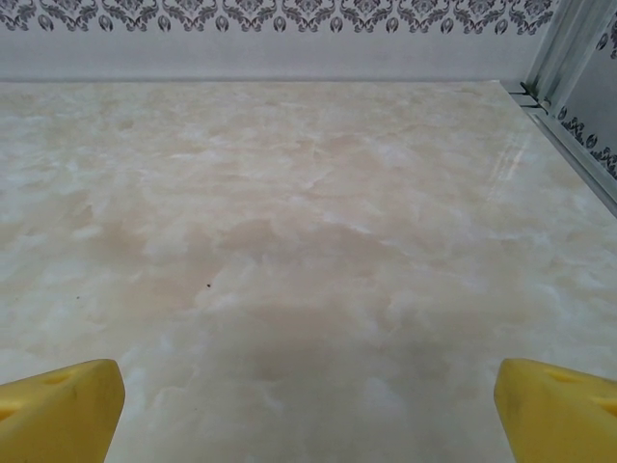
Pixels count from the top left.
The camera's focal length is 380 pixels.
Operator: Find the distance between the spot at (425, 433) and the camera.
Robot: Around 16.5 cm
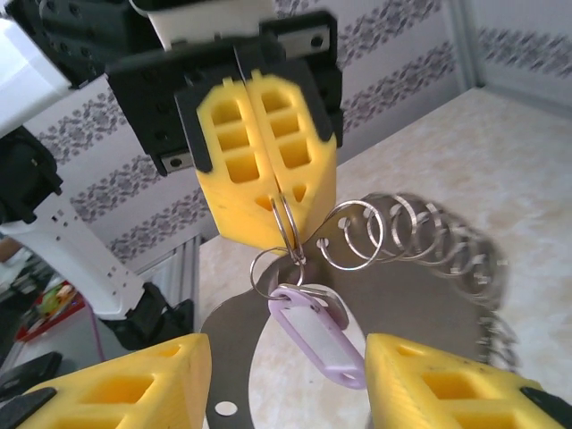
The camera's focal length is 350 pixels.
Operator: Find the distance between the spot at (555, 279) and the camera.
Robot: Around 39.2 cm
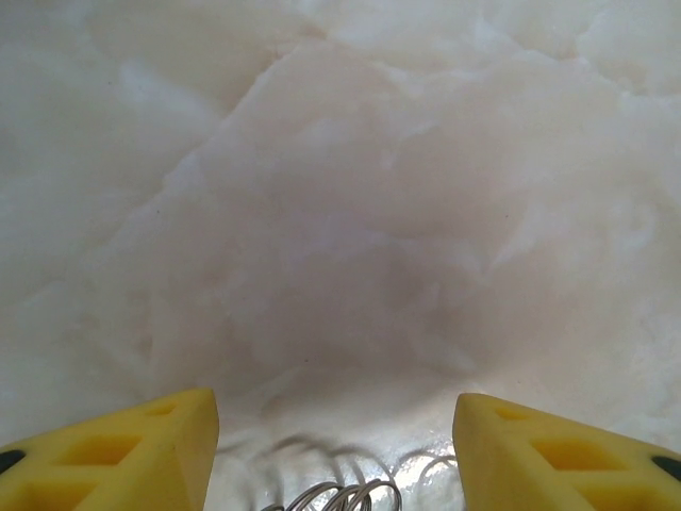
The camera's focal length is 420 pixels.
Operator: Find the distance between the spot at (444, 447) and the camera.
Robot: Around 11.4 cm
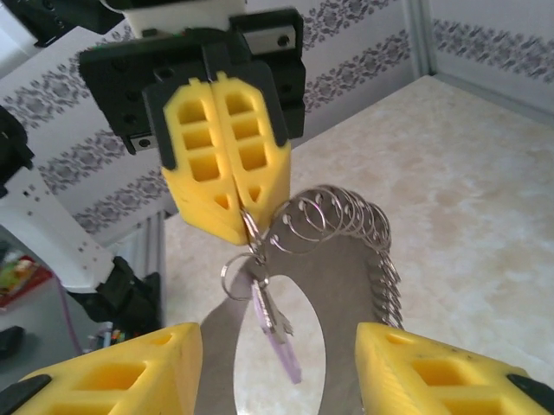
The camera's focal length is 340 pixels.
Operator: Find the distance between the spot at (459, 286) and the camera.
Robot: Around 41.9 cm
